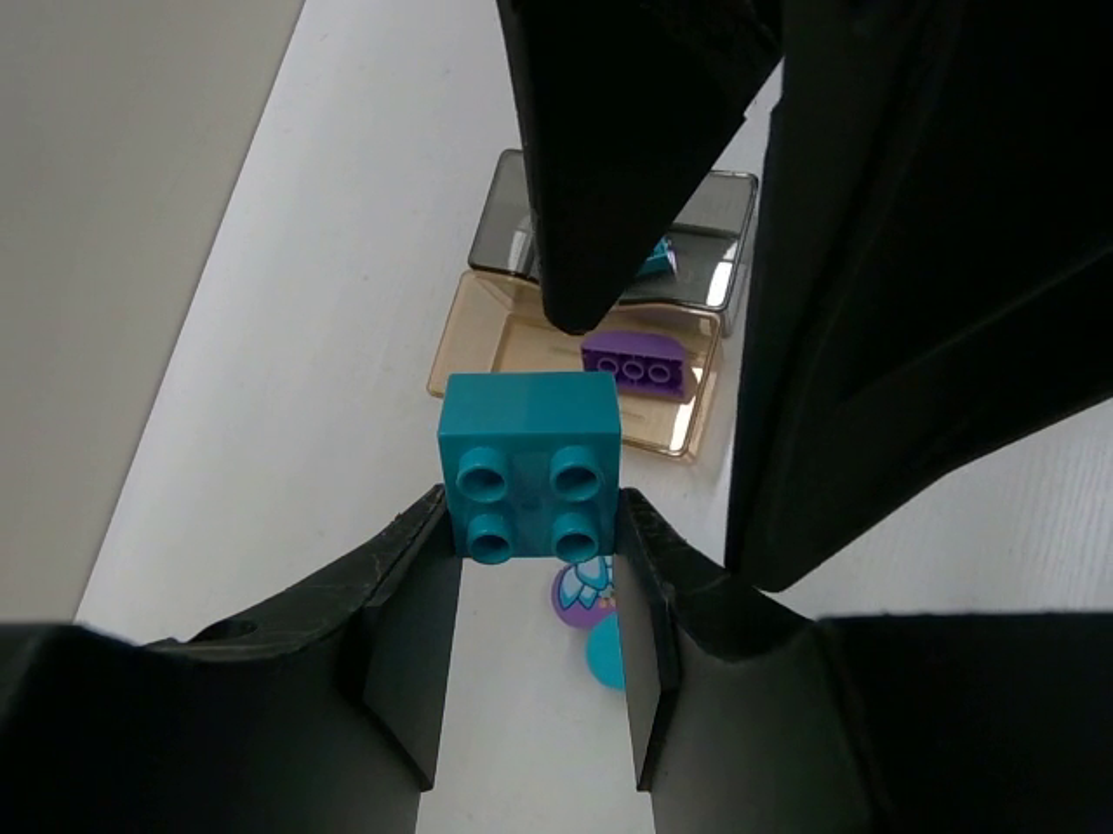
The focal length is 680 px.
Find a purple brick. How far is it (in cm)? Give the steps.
Location: (647, 364)
Endpoints: (581, 354), (686, 369)
Size in the image = sqrt((686 - 581)^2 + (369 - 354)^2) = 106 px
True size ≈ 6.4 cm
Distance from the camera = focal length * true size / size in the image = 680 * 6.4 / 106 = 41.1 cm
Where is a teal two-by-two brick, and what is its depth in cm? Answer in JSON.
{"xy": [531, 442], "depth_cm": 11.6}
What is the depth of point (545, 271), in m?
0.15
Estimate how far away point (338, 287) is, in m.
0.52
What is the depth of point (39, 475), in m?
0.49
